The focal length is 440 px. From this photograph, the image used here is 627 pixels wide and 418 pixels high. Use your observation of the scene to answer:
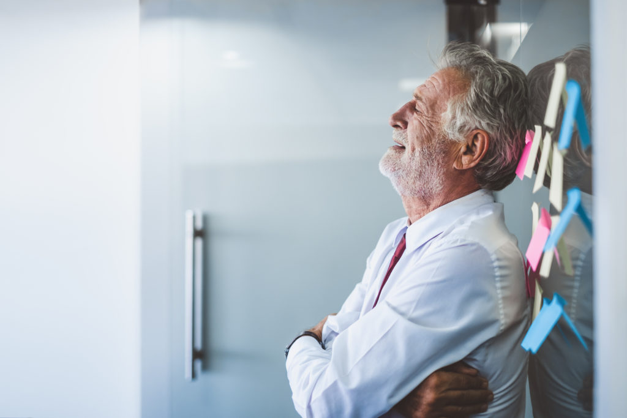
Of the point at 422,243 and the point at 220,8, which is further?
the point at 220,8

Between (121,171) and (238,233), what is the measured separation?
454mm

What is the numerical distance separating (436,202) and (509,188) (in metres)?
0.38

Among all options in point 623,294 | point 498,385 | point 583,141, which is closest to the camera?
point 623,294

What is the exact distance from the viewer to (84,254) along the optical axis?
150cm

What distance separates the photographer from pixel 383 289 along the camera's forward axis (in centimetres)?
95

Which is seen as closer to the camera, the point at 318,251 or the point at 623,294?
the point at 623,294

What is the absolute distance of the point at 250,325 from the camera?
4.75 ft

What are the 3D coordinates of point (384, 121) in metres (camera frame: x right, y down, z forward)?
(0.22, -0.28, 1.40)

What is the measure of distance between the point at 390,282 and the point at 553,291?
0.32 metres

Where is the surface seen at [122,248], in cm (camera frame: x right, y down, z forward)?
(-65, 13, 149)

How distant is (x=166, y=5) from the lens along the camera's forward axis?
1.46 m

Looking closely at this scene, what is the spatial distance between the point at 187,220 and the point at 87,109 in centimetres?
51

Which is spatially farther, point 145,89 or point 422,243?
point 145,89

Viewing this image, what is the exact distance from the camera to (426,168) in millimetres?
1021

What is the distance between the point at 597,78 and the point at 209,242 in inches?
46.5

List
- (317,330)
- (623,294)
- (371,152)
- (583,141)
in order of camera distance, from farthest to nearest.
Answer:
(371,152) > (317,330) > (583,141) > (623,294)

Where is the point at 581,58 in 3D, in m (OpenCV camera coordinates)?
(0.37, -0.21, 0.60)

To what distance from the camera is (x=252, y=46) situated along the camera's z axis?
144cm

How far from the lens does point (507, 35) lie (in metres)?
1.34

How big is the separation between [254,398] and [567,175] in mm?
1190

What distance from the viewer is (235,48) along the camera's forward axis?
4.75ft

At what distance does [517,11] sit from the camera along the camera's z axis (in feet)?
4.34
